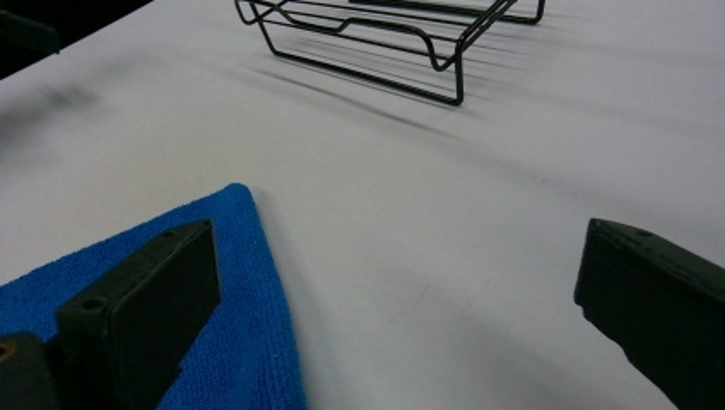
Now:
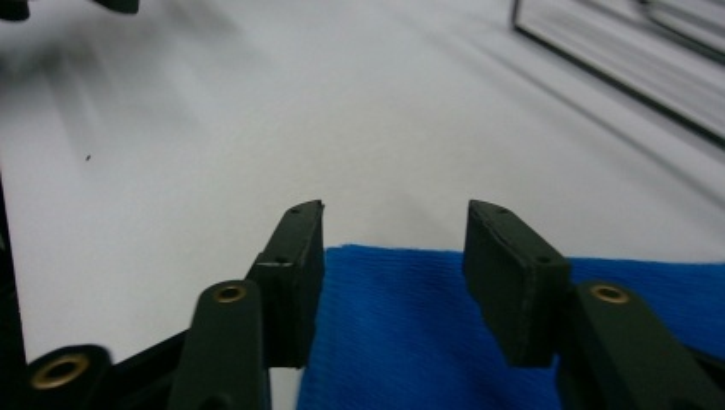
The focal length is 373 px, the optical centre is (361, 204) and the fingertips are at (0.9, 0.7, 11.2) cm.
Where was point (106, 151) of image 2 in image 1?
out of view
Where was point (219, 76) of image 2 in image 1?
[82, 126]
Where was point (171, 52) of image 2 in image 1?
[49, 122]
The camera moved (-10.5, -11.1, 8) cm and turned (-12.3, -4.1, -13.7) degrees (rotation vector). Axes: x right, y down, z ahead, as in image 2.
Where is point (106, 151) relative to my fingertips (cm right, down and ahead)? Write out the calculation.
Same point in image 1: out of view, so can't triangulate
Depth by eye ≈ 21.7 cm
Right of the camera ≈ -15.0 cm
Down from the camera ≈ -3.1 cm
From the fingertips = (right, down, depth) - fingertips = (-15.0, -3.1, 21.7) - (0.9, 0.7, 11.2) = (-15.9, -3.8, 10.5) cm
Between the fingers? no
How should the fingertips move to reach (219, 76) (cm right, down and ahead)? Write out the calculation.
Same point in image 1: (82, 126)
Lens distortion: small
Corrected for the turn = (82, 126) rotated by (12.3, 4.1, 13.7) degrees = (136, -22)
Parallax in y = -22 - 76 = -98 px
Pixels from centre = -22 - 204 = -226 px
Depth = (focal length * move down - pixels from centre * move ahead) / parallax = (373 * (-11.1) - (-226) * 8) / (-98) = (-4140.3 - (-1808)) / (-98) = -2332.3 / (-98) = 23.8 cm
Right of the camera = (x - centre x) * depth / focal length = (219 - 361) * 23.8 / 373 = -9.1 cm
Down from the camera = (y - centre y) * depth / focal length = (76 - 204) * 23.8 / 373 = -8.2 cm
From the fingertips = (right, down, depth) - fingertips = (-9.1, -8.2, 23.8) - (0.9, 0.7, 11.2) = (-10.0, -8.9, 12.6) cm
Between the fingers? no
